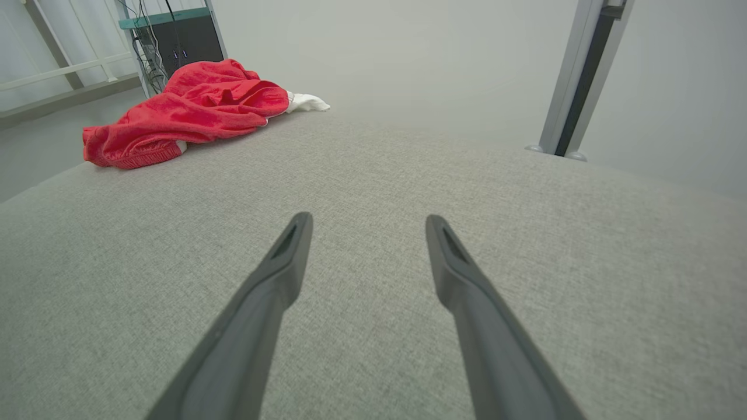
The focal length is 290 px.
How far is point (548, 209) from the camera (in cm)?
22.2
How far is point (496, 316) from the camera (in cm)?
6.7
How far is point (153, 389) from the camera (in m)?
0.138
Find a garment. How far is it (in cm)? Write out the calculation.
Pixel: (187, 114)
Opposite edges: (83, 142), (273, 82)
Span in pixels = √((273 - 83)² + (142 - 82)²) = 199 px
True span ≈ 25.1 cm
Distance = focal length × true span / span in pixels = 290 × 25.1 / 199 = 36.6 cm
